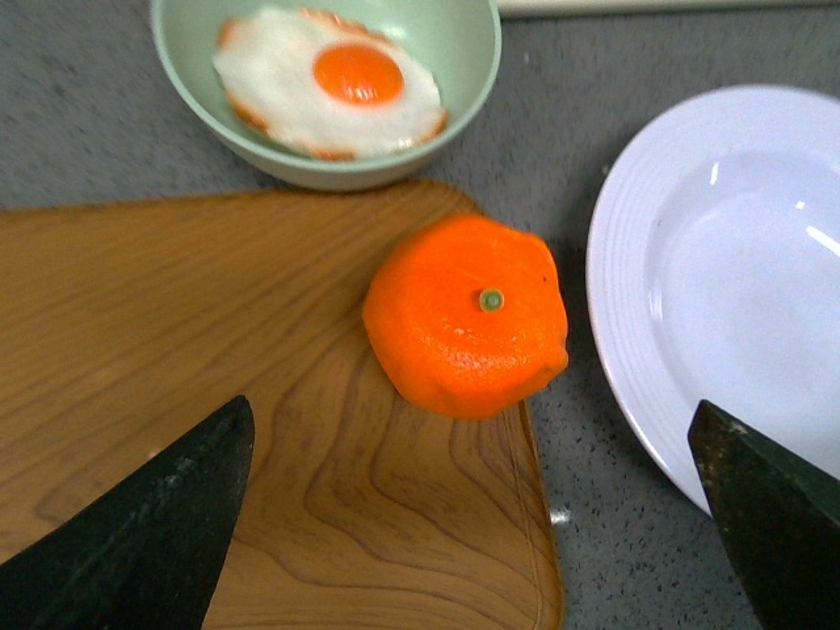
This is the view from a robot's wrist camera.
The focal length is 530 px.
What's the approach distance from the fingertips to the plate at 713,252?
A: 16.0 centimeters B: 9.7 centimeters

A: 16.0 centimeters

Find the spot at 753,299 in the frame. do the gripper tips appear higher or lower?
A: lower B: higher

A: lower

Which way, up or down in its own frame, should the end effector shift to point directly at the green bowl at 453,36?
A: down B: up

B: up

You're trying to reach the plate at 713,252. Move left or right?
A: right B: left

A: right

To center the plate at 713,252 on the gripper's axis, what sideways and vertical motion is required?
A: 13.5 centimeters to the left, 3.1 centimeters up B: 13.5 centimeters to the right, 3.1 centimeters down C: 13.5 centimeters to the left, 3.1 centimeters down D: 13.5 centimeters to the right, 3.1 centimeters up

B: 13.5 centimeters to the right, 3.1 centimeters down

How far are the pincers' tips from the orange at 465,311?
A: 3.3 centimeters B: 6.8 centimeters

B: 6.8 centimeters

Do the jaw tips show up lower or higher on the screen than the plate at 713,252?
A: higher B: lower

B: lower

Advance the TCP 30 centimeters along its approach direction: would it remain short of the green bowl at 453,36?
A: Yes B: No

B: No

